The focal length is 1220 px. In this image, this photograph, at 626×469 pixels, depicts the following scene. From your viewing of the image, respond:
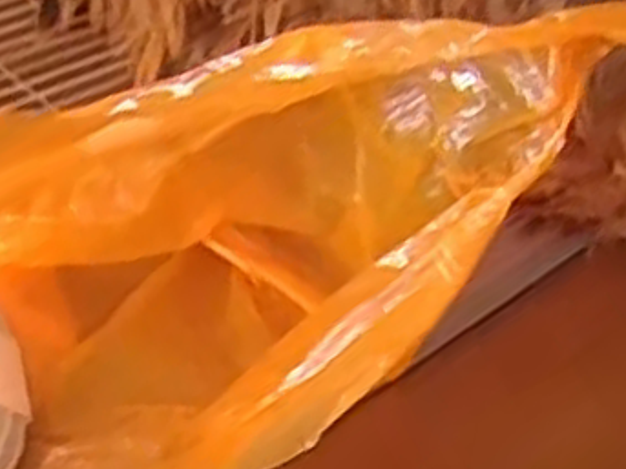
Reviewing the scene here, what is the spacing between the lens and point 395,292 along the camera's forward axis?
0.457 m

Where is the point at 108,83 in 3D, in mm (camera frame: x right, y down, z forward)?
(-117, -87, 705)

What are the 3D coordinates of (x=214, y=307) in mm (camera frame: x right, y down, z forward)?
(-45, 33, 558)

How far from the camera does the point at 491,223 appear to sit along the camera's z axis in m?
0.449

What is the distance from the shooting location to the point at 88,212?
514 millimetres

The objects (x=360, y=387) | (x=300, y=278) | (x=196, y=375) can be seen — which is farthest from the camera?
(x=300, y=278)

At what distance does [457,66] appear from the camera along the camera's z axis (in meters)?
0.441

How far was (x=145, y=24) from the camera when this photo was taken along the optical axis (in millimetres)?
713

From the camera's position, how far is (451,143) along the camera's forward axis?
454 millimetres

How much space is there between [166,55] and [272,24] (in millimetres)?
64

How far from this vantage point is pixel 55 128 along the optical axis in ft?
1.522

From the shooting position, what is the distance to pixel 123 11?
0.721 m

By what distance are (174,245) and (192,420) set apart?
97mm

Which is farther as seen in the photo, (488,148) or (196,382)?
(196,382)

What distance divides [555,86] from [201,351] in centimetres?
19.2

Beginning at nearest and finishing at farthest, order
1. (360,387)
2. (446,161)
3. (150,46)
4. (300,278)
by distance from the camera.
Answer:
(360,387) < (446,161) < (300,278) < (150,46)

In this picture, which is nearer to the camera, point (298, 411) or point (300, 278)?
point (298, 411)

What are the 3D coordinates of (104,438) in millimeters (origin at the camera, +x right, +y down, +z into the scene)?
(-83, 82, 484)

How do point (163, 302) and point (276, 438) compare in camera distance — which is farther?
point (163, 302)

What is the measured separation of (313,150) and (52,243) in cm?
11.8

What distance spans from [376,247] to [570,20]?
5.64 inches

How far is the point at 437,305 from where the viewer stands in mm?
427
